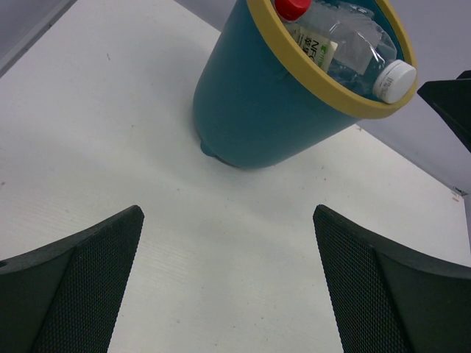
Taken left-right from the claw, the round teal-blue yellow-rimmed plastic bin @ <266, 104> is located 3.9 centimeters right.
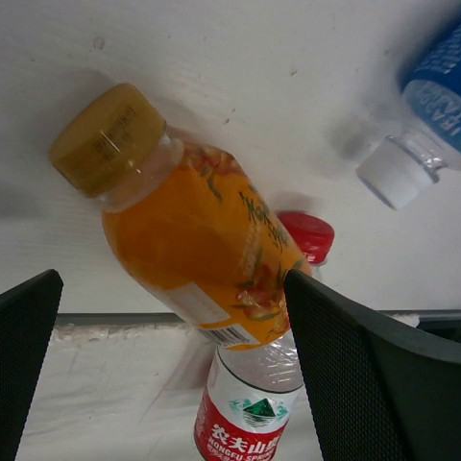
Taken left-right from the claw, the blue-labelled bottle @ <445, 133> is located 13.1 centimeters right.
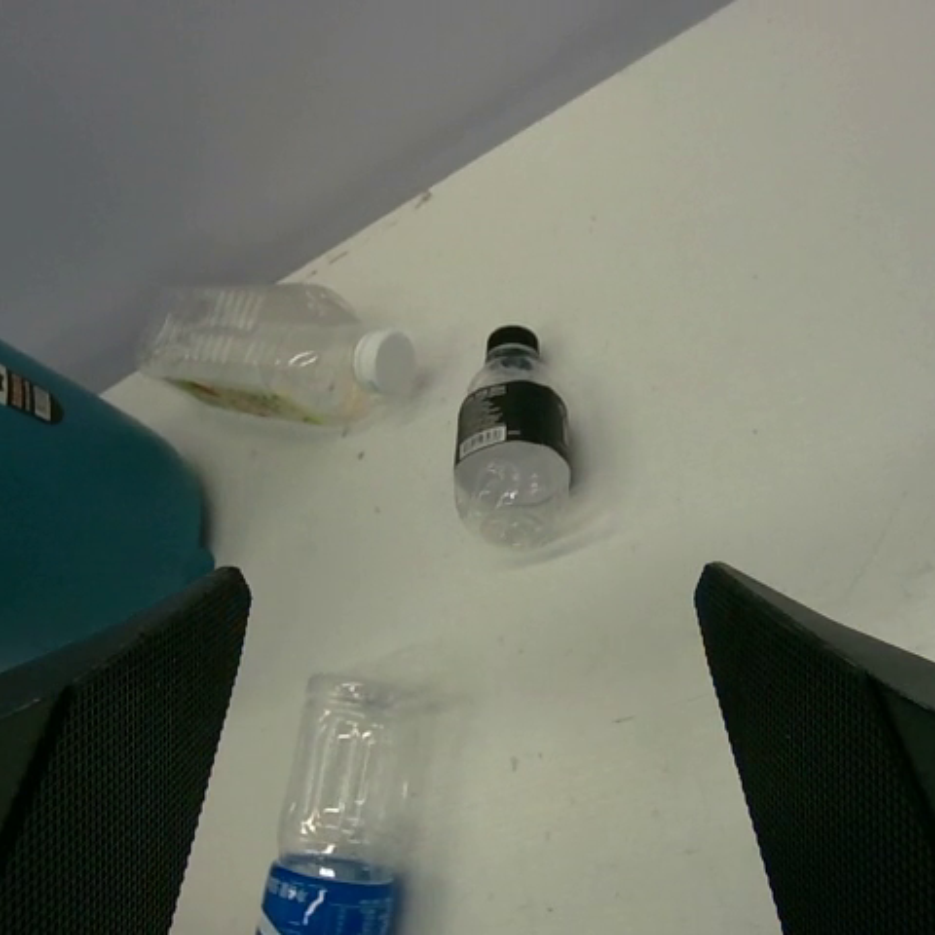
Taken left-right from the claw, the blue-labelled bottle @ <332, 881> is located 6.7 centimeters left.
